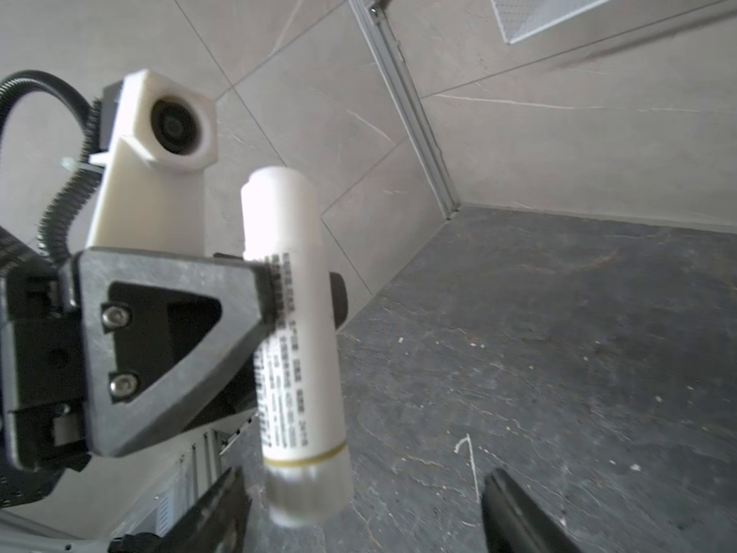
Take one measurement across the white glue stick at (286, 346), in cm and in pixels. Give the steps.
Real size ≈ 2.2 cm
Edge pixels: (257, 349), (336, 341)
Size in pixels = sqrt((336 - 257)^2 + (349 - 341)^2) = 79 px
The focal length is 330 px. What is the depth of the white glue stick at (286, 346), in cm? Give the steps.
Distance = focal length * real size / size in pixels = 330 * 2.2 / 79 = 9.2 cm
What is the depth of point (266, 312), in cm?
8.3
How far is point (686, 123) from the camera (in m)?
0.378
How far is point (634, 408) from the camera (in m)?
0.321
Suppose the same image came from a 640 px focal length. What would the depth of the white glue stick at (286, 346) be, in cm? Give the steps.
Distance = focal length * real size / size in pixels = 640 * 2.2 / 79 = 17.8 cm
